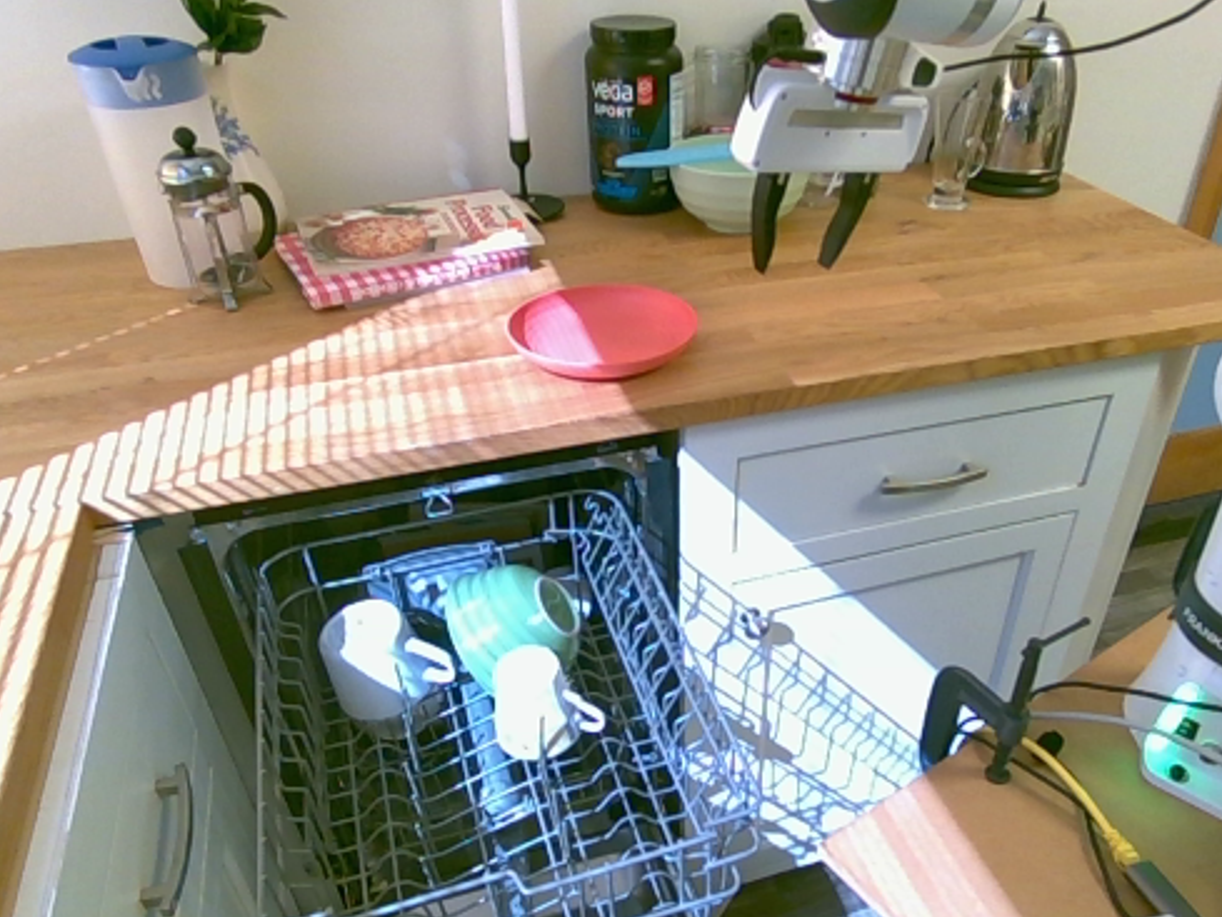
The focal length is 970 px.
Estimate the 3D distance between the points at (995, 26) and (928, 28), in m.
0.059
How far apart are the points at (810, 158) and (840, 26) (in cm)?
16.8
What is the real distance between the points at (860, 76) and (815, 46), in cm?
4.6
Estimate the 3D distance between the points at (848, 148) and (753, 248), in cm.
12.0
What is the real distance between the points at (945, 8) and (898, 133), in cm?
20.2
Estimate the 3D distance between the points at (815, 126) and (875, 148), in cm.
8.4
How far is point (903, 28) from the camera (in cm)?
70.5
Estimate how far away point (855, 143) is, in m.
0.876
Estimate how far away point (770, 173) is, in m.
0.854
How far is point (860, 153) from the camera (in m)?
0.887
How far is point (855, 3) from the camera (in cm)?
66.9
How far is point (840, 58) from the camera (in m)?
0.800
